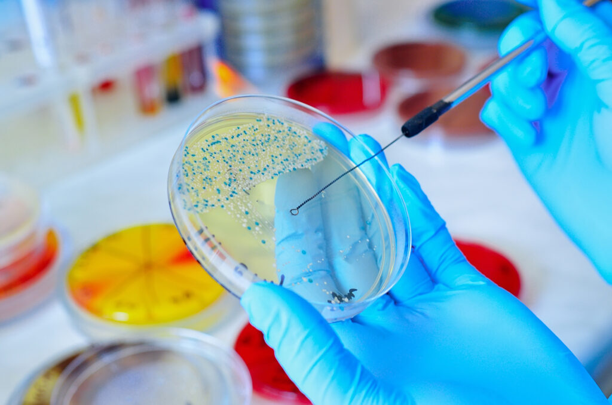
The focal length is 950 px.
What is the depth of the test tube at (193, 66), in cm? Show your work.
Edges: (192, 47), (195, 94)
True size ~ 3.9 cm
Apparent size = sqrt((195 - 192)**2 + (94 - 47)**2) = 47 px
Distance = focal length * true size / apparent size = 950 * 3.9 / 47 = 78.8 cm
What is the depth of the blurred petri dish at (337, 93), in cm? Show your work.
Edges: (286, 89), (385, 96)
True size ~ 8.6 cm
Apparent size = sqrt((385 - 286)**2 + (96 - 89)**2) = 99 px
Distance = focal length * true size / apparent size = 950 * 8.6 / 99 = 82.5 cm
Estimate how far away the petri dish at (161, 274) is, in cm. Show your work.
Edges: (70, 308), (233, 298)
True size ~ 10.8 cm
Apparent size = sqrt((233 - 70)**2 + (308 - 298)**2) = 163 px
Distance = focal length * true size / apparent size = 950 * 10.8 / 163 = 62.9 cm
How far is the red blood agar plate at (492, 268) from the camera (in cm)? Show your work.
Edges: (454, 239), (522, 287)
True size ~ 5.6 cm
Apparent size = sqrt((522 - 454)**2 + (287 - 239)**2) = 83 px
Distance = focal length * true size / apparent size = 950 * 5.6 / 83 = 64.1 cm
